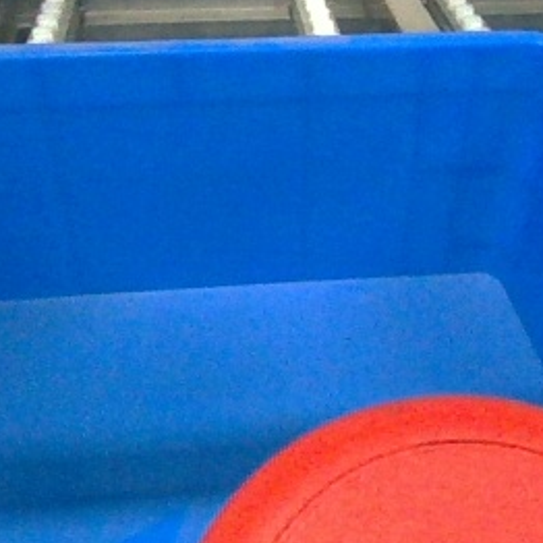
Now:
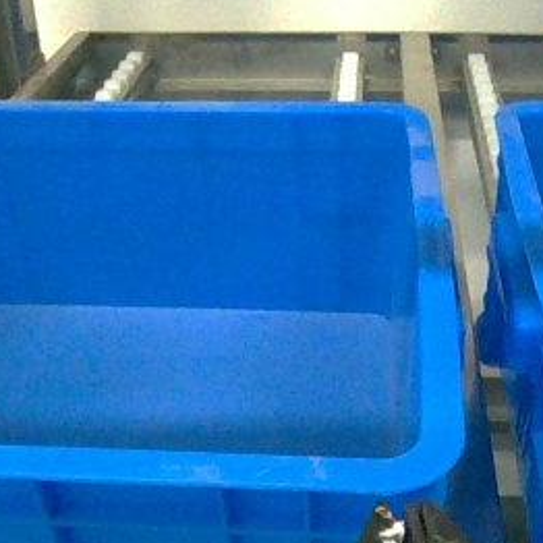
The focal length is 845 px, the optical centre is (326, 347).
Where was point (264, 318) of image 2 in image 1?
[363, 288]
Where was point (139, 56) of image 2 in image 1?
out of view
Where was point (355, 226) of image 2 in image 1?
[475, 177]
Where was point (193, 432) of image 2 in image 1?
hidden
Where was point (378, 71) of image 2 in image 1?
out of view
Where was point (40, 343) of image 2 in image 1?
[109, 343]
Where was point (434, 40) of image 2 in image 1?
out of view
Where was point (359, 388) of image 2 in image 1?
[501, 359]
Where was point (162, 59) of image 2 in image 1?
out of view
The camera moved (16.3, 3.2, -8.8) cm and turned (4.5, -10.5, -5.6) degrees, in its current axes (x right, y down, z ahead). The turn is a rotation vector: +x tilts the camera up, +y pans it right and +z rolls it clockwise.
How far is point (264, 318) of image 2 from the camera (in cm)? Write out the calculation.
Same point in image 1: (363, 288)
Lens distortion: small
With the camera's turn undone = (363, 288) rotated by (-4.5, 10.5, 5.6) degrees = (523, 366)
Shift in x = 523 − 264 = 259 px
Pixels from centre = 523 − 326 = 197 px
Depth = (focal length × move right − pixels from centre × move ahead) / shift = (845 × 16.3 − 197 × (-8.8)) / 259 = (13773.5 − (-1733.6)) / 259 = 15507.1 / 259 = 59.9 cm
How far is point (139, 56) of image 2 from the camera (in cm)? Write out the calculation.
Same point in image 1: out of view, so can't triangulate
Estimated depth ≈ 108.8 cm
